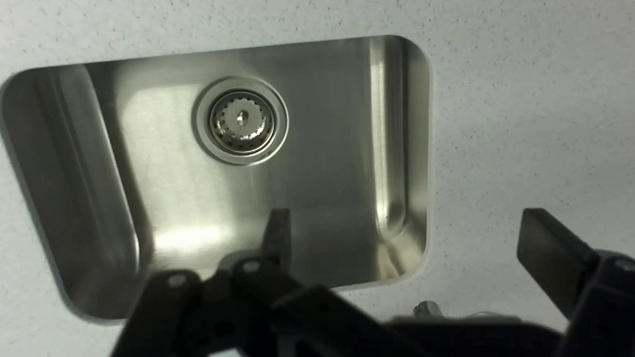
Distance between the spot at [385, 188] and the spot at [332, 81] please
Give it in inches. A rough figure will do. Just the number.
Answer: 6
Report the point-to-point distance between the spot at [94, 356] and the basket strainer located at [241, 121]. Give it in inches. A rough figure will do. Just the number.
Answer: 12
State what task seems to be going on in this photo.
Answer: The gripper is held open over an empty sink, but no clear task can be made out.
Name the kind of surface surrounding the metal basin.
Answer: A light, speckled countertop
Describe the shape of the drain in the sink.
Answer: The drain is round.
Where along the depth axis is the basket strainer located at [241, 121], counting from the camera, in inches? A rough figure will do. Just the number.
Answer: 22
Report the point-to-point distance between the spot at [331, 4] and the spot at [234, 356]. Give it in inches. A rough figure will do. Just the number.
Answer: 15
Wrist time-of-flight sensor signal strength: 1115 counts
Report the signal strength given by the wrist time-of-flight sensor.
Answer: The wrist time-of-flight sensor's signal strength is 1115 counts.
